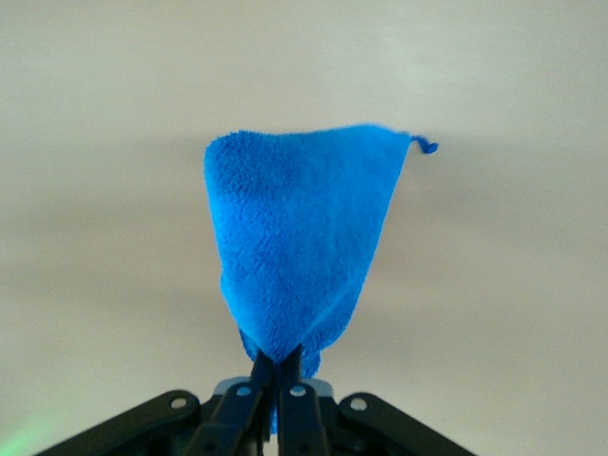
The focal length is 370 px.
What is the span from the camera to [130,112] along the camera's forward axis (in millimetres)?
416

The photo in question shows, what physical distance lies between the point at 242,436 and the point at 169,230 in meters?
0.401

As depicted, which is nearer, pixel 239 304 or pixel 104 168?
pixel 239 304

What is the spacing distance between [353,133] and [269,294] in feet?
0.290

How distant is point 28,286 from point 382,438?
0.597 meters

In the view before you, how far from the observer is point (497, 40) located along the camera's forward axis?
0.335 meters

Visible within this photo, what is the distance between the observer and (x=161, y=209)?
0.450m

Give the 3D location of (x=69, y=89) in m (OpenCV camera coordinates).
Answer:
(-0.272, -0.161, 0.419)

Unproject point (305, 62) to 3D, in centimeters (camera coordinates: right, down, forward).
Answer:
(-0.1, -16.9, 36.9)

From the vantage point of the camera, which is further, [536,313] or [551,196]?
[536,313]

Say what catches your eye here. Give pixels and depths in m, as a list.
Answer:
- towel [298,238]: 0.132 m

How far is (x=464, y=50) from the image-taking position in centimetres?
34.3

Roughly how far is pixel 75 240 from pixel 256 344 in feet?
1.507

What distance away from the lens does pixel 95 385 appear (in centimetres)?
56.6

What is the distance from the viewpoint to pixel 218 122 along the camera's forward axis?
1.324 feet

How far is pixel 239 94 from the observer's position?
390mm

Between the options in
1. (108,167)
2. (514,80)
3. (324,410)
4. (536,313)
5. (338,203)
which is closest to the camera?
(324,410)

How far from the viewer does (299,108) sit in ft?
1.263
